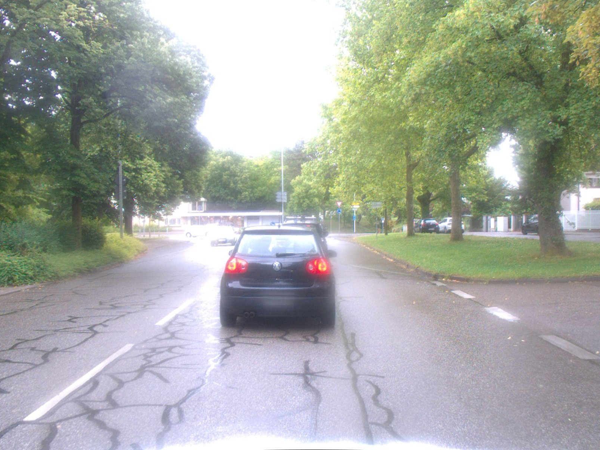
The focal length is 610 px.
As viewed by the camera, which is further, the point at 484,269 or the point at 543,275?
the point at 484,269

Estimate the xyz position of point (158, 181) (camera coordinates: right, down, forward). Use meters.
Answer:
(-10.75, -3.12, 46.07)

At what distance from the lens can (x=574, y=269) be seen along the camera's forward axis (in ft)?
51.1

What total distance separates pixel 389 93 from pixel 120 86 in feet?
39.7

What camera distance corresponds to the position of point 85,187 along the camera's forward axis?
2148cm

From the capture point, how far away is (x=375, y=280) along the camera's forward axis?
16.7 meters

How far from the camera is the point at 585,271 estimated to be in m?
15.2

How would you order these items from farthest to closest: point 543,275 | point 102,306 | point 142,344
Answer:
point 543,275, point 102,306, point 142,344

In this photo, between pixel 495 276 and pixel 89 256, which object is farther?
pixel 89 256

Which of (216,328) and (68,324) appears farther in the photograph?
(68,324)

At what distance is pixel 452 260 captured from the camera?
21256 millimetres

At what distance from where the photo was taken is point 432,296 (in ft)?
42.2

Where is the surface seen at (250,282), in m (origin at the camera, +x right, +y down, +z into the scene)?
(-0.69, 0.77, 8.47)

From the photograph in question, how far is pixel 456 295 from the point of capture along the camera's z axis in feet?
43.2

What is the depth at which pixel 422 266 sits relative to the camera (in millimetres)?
20456

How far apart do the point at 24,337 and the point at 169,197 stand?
4632 centimetres

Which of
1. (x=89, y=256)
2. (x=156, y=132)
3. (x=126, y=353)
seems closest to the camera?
(x=126, y=353)

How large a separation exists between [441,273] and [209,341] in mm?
11496

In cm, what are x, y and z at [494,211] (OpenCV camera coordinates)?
(2384, -159, 7380)

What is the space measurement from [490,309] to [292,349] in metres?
4.60

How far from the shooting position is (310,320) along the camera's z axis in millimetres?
8605

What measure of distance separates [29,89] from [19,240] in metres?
7.45

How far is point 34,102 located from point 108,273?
639 centimetres
